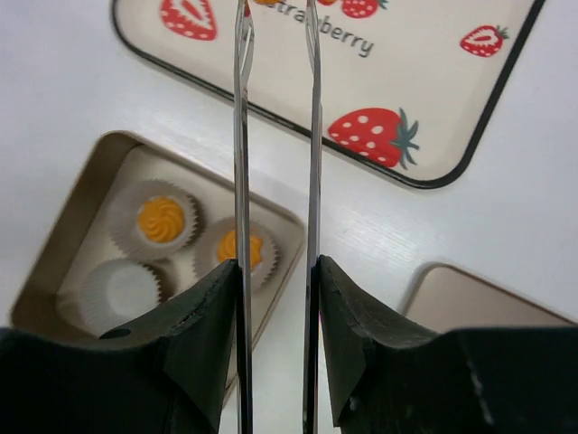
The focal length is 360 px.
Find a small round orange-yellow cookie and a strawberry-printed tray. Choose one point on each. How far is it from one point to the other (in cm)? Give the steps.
Small round orange-yellow cookie: at (161, 216), depth ≈ 31.8 cm
Strawberry-printed tray: at (416, 70), depth ≈ 33.2 cm
Offset across the image ≈ 27.1 cm
Depth offset = 33.2 - 31.8 = 1.4 cm
Total distance = √(offset across the image² + depth offset²) = √(27.1² + 1.4²) = 27.1 cm
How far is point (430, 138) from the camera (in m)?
0.331
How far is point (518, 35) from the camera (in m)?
0.326
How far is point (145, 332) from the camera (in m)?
0.075
